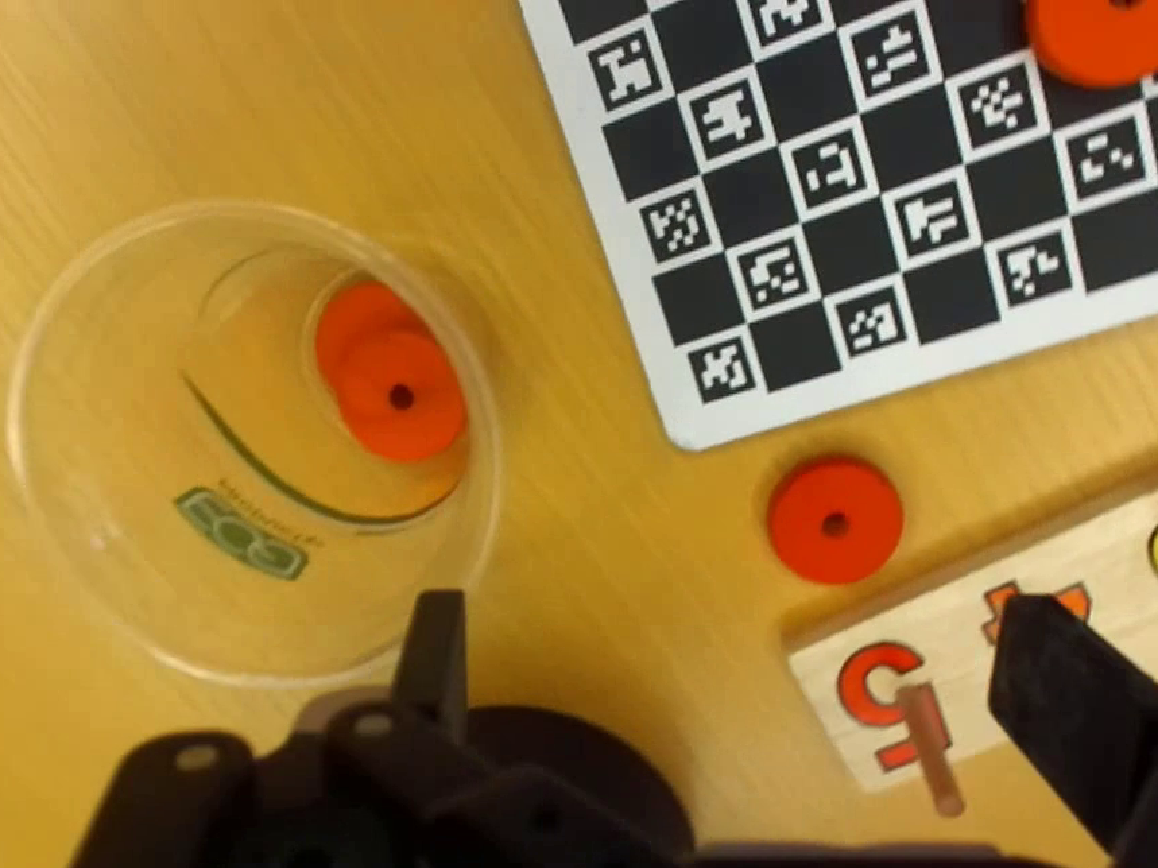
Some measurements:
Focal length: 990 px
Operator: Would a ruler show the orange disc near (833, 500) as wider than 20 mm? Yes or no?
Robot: yes
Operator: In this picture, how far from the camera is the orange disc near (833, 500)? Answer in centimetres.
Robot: 27.3 cm
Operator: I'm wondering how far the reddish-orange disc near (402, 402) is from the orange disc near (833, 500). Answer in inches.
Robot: 4.8 in
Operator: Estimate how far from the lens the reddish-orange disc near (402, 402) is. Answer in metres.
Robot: 0.272 m
